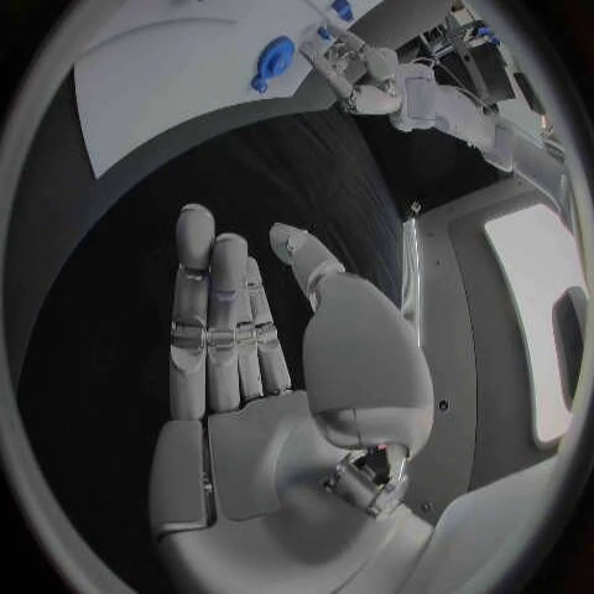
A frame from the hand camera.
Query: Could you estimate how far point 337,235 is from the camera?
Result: 1.076 meters
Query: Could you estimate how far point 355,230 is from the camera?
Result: 1.269 meters
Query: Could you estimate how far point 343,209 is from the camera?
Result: 1.177 meters
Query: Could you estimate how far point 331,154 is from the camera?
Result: 1.178 meters
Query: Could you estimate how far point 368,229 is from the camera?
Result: 1.445 meters
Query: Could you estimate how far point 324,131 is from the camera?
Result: 1.185 meters
